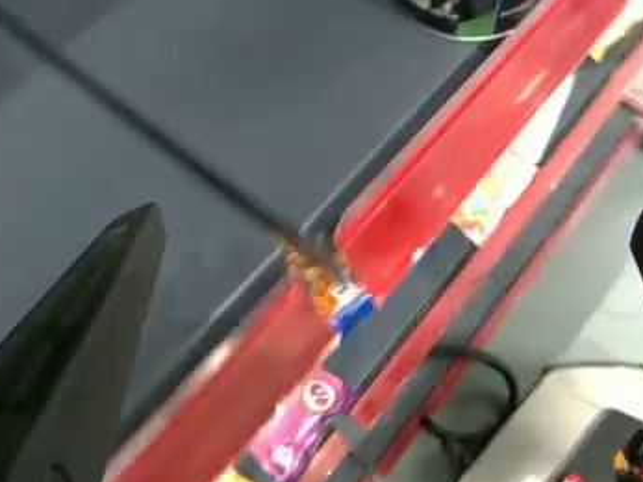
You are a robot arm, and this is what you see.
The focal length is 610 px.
The spot at pixel (210, 52) sits 0.259 m from the camera.
The distance from the camera to the spot at pixel (175, 316) is 0.210 m.
Measured in 3D, the distance from the spot at pixel (117, 256) to the spot at pixel (295, 197) is 0.120 m.
